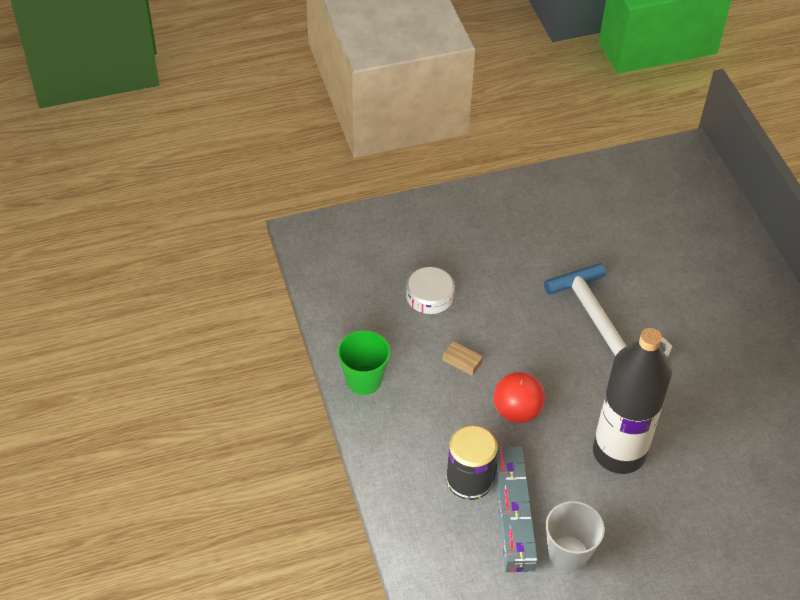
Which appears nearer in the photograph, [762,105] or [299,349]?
[299,349]

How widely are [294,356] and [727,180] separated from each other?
3.477 ft

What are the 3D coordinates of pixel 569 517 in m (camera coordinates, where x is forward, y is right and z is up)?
(2.047, 0.259, -0.332)

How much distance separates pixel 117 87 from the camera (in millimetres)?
3559

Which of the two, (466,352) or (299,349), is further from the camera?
(299,349)

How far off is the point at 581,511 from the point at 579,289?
18.60 inches

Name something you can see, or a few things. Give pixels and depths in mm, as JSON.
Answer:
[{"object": "cup", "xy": [363, 361], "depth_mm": 2265}, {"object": "bottle", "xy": [632, 404], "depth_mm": 2001}]

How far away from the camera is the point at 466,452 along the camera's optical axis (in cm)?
204.5

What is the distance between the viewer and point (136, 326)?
3.101 m

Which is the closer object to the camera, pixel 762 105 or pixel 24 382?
pixel 24 382

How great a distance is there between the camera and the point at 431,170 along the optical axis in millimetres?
3426

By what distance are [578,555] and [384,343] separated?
18.90 inches

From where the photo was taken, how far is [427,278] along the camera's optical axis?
235.2cm

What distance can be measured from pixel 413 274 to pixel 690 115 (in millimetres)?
1491

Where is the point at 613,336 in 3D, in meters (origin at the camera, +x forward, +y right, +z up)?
(2.293, 0.365, -0.062)

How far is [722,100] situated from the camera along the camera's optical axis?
8.325 ft

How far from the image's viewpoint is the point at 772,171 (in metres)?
2.410

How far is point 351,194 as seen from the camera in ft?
11.055
